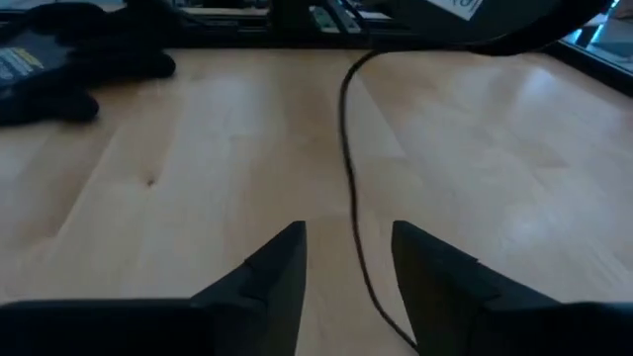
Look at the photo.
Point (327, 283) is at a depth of 15 cm.
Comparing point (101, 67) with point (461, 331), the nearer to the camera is point (461, 331).
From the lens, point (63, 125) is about 24 cm away.
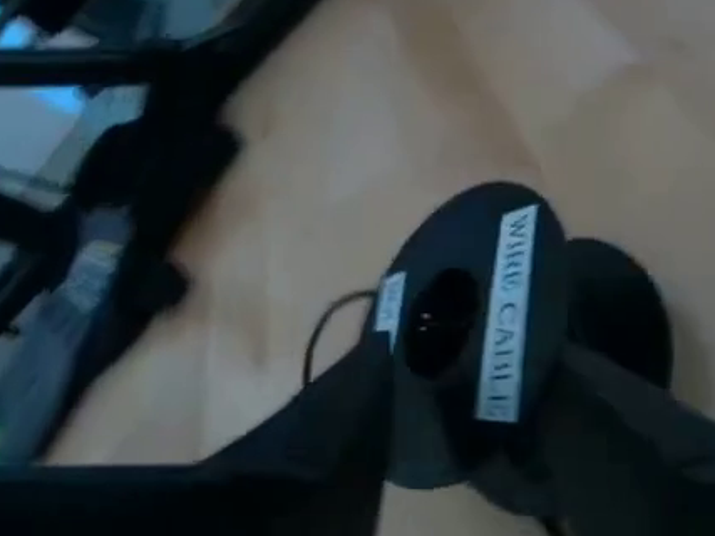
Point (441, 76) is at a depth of 22 cm.
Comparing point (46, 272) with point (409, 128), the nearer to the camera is point (409, 128).
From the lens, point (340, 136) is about 26 cm away.
